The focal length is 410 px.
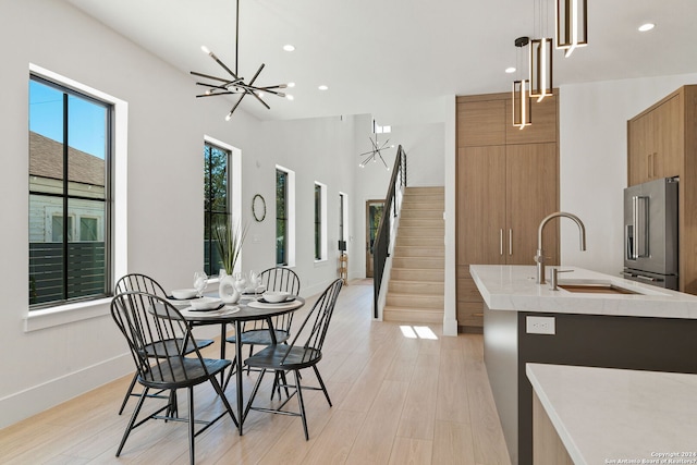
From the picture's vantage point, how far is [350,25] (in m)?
3.54

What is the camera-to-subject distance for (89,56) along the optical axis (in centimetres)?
342

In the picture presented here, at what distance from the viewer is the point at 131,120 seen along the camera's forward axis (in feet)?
12.5

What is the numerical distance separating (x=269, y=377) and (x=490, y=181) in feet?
11.5

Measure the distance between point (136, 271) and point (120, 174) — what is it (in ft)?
2.99

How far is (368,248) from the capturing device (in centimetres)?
1170

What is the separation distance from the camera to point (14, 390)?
2.78m

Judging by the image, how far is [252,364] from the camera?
262 centimetres

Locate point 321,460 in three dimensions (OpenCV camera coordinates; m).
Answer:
(-0.15, 1.27, 2.29)

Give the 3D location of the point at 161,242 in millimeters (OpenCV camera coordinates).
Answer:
(-1916, 101, 4215)

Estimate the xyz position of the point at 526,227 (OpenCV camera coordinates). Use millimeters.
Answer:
(2203, -67, 5082)

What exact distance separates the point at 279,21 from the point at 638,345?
133 inches

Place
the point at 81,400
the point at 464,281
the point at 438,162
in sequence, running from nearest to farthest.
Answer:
the point at 81,400
the point at 464,281
the point at 438,162

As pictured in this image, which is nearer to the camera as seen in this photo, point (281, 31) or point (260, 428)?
point (260, 428)

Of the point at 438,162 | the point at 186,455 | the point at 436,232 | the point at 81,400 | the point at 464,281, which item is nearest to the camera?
the point at 186,455

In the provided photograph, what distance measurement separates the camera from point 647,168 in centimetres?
429

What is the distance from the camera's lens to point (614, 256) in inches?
189

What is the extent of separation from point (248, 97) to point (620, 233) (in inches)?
191

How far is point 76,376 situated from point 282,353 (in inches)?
69.6

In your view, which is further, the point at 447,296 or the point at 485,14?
the point at 447,296

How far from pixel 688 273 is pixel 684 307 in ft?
7.93

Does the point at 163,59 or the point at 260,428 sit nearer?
the point at 260,428

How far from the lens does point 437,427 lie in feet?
8.83
